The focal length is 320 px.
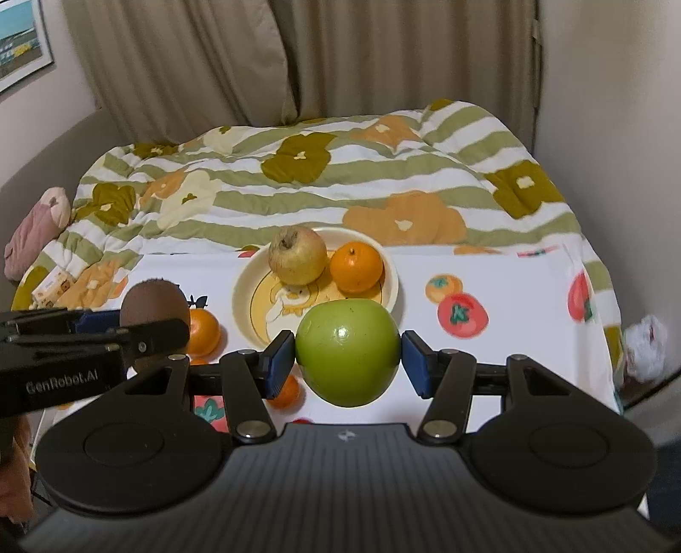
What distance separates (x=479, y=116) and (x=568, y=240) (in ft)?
1.888

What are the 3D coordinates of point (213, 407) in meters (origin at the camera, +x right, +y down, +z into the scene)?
(-0.144, 0.158, 0.300)

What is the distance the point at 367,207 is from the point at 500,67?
93.1 centimetres

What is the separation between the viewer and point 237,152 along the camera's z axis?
3.967 feet

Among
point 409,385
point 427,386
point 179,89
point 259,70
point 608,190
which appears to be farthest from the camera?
point 179,89

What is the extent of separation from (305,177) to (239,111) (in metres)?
0.643

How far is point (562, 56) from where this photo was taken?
2.454 ft

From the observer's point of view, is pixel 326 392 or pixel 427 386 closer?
pixel 427 386

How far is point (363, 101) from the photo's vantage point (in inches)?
48.99

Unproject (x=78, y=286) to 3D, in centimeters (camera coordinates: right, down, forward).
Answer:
(-84.9, 7.7, 74.2)

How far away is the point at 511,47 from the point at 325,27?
0.765 meters

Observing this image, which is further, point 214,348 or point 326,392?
point 214,348

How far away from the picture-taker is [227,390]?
0.243ft

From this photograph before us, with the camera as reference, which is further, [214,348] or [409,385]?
[214,348]

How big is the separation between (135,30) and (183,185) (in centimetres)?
93.4

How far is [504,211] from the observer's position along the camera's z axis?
0.704 meters

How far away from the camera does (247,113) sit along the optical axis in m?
1.244

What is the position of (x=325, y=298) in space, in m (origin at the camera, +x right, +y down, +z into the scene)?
(-0.023, 0.043, 0.381)

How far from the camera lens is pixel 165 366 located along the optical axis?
0.081 meters

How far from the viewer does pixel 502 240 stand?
2.097 feet

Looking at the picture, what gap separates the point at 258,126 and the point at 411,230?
945 millimetres

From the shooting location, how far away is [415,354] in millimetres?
115

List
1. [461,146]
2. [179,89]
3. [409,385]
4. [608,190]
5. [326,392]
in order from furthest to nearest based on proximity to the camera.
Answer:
[179,89] → [461,146] → [608,190] → [409,385] → [326,392]
